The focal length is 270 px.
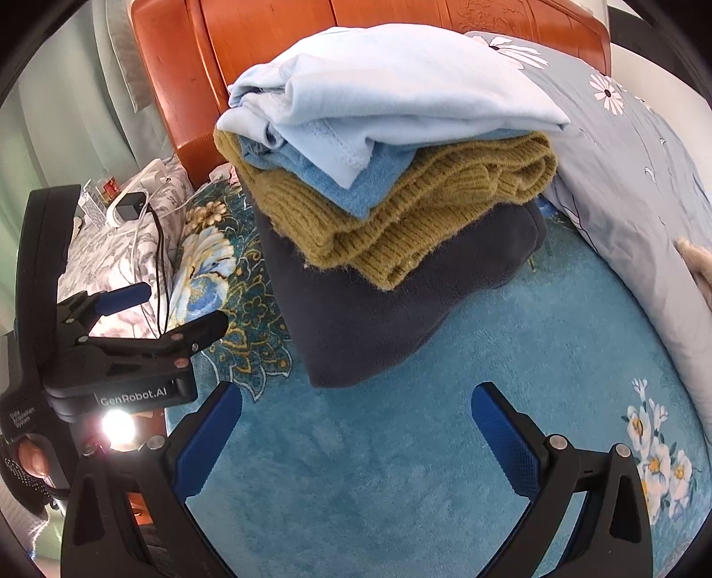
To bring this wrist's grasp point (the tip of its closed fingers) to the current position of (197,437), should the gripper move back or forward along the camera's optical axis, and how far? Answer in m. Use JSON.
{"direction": "back", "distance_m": 0.061}

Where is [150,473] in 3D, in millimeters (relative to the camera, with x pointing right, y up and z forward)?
(-53, -44, 46)

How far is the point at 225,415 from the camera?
0.092 meters

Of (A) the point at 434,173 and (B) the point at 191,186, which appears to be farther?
(B) the point at 191,186

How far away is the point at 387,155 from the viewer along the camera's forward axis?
9.4cm

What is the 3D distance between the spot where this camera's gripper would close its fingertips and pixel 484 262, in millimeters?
107

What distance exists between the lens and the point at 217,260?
0.361 meters

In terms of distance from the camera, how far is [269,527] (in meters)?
0.169

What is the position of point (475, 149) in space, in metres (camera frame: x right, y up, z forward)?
(0.063, 0.081, 0.115)

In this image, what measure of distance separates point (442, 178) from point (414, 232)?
0.032m

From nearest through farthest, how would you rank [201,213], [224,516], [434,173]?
[434,173] < [224,516] < [201,213]

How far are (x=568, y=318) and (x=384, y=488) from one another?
26.1cm

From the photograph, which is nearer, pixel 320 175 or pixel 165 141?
pixel 320 175

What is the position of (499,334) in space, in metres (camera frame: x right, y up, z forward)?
(0.144, -0.028, 0.246)

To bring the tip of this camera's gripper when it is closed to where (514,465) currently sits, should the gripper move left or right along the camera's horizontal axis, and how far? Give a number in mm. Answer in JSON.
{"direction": "right", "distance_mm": 50}

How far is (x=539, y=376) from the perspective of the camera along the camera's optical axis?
21.2cm

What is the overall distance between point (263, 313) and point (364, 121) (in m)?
0.255

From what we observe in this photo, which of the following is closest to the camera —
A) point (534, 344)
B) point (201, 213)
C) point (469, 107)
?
point (469, 107)

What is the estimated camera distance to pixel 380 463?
7.71 inches

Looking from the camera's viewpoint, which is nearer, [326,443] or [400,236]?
[400,236]

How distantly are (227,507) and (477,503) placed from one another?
219 millimetres

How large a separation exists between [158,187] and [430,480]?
60.8 centimetres

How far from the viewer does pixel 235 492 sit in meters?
0.190

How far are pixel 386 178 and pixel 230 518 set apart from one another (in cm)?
28.5

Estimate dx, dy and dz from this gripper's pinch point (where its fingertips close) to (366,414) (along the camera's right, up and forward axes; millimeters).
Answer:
(9, -56, 94)

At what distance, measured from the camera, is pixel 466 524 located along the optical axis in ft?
0.496

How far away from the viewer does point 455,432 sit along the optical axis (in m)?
0.201
